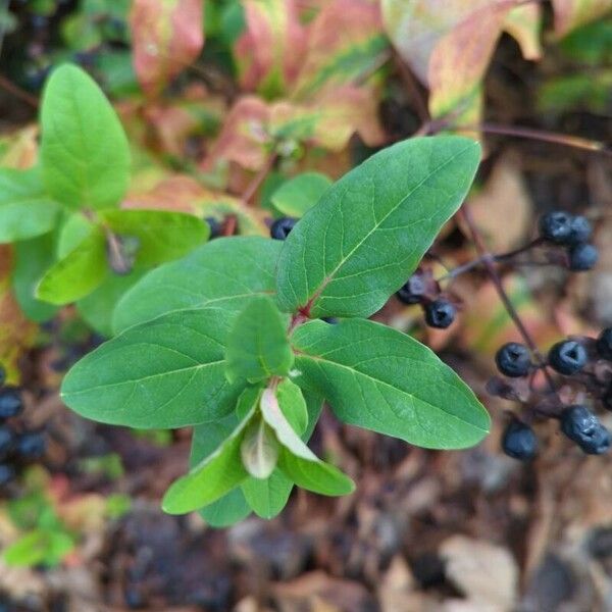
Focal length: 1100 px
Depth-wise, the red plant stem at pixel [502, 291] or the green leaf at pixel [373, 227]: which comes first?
the green leaf

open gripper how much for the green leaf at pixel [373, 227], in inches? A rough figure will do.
1 inch

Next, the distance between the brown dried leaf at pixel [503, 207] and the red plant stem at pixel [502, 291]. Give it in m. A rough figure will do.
0.16 metres

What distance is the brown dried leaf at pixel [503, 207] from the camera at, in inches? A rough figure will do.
19 inches

